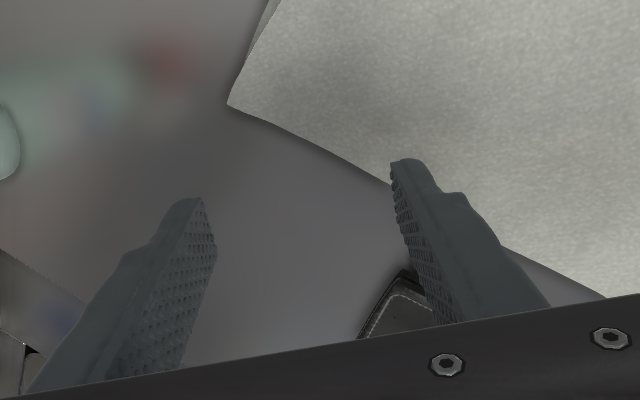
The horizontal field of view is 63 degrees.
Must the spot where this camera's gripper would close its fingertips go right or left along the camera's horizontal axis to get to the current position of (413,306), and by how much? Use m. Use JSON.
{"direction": "right", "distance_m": 0.056}

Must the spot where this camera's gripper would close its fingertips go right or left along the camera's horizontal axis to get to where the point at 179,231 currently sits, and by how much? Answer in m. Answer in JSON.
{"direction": "left", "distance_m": 0.035}

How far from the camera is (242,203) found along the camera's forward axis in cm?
30.3

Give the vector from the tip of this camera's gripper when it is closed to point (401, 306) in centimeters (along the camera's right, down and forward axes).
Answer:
(5.0, 5.3, 9.2)

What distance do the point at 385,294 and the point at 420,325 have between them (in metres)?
0.024

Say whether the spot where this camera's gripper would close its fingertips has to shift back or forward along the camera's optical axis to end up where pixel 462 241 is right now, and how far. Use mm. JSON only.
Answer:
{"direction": "back", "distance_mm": 69}

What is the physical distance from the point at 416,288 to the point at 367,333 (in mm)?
42

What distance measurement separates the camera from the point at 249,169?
0.291 meters

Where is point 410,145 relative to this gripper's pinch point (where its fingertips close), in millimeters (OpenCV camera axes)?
(49, -29, 58)

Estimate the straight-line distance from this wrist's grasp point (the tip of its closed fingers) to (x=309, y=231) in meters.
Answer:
0.112

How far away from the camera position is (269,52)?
0.799 ft

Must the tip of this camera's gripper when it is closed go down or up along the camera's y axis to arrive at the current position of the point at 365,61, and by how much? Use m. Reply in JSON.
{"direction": "up", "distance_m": 0.065}

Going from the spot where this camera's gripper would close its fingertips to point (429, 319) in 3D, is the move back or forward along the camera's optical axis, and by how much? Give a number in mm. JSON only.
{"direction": "forward", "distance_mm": 90}

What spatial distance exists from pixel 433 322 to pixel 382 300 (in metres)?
0.029

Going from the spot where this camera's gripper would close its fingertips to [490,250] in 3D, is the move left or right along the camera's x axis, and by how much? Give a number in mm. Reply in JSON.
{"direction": "right", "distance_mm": 43}

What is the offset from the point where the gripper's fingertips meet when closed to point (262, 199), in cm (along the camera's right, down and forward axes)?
(-2.6, -0.4, 11.2)

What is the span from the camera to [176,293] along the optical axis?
14.0 centimetres

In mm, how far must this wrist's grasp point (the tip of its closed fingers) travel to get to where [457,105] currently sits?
90

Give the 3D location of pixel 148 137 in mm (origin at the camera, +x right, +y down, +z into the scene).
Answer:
(-100, -36, 304)

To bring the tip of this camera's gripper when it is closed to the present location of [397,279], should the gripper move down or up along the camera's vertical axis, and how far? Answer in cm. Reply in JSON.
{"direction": "down", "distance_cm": 3.9}
